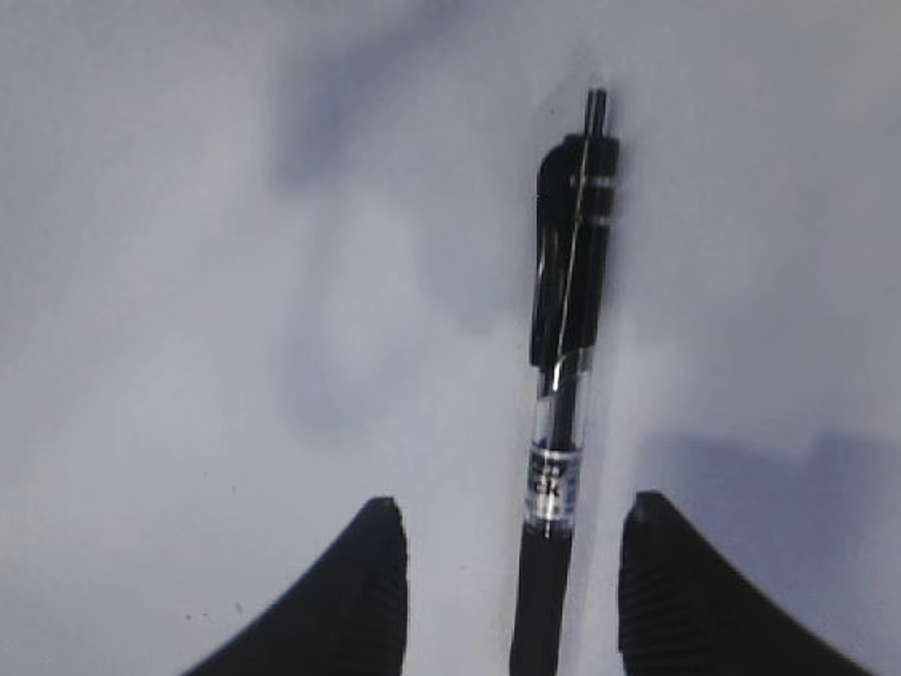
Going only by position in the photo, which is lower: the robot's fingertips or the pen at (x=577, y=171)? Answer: The robot's fingertips
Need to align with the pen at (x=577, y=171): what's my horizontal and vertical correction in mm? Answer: 16 mm right / 40 mm up
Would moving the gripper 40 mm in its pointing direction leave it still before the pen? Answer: Yep
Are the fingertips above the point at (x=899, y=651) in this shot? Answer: Yep
